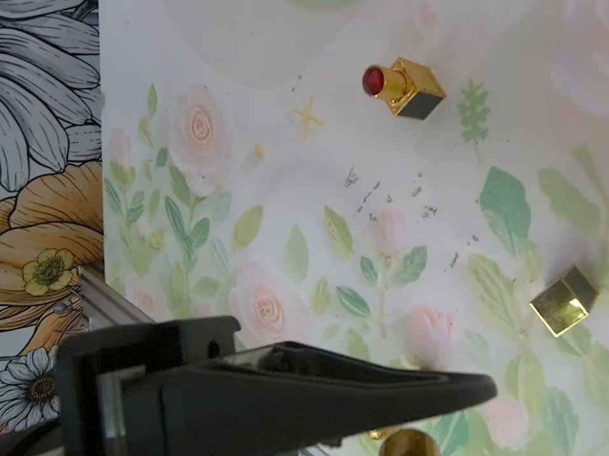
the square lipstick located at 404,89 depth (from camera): 0.247 m
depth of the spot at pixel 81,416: 0.117 m
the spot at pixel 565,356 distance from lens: 0.235 m
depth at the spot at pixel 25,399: 0.683 m
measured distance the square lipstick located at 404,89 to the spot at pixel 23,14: 0.479 m
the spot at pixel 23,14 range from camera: 0.554 m
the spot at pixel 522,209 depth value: 0.244 m
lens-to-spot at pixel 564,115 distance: 0.221 m
